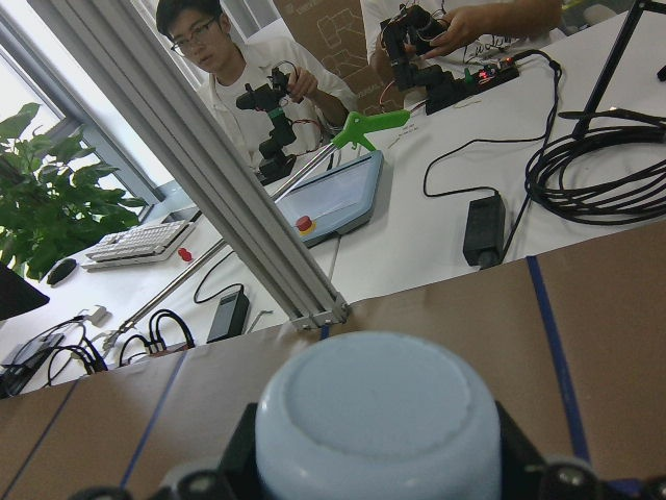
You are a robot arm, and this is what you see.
I need to know which of point 351,459 and point 583,90 is farther from the camera.

point 583,90

What's the camera's distance to point 489,359 (metres)?

0.439

Could you estimate how far point 481,333 is from the camera (metres)?

0.465

Estimate the camera's range to point 191,179. Give it in metres.

0.468

